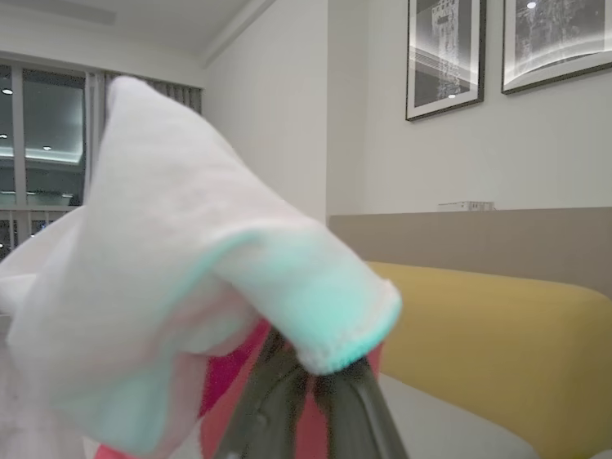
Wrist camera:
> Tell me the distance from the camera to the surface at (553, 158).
1.4 metres
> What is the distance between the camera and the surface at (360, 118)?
2.2 metres
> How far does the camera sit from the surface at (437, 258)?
1.5 metres
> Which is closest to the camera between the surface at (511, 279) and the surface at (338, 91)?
the surface at (511, 279)
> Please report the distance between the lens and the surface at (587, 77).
1.3 metres
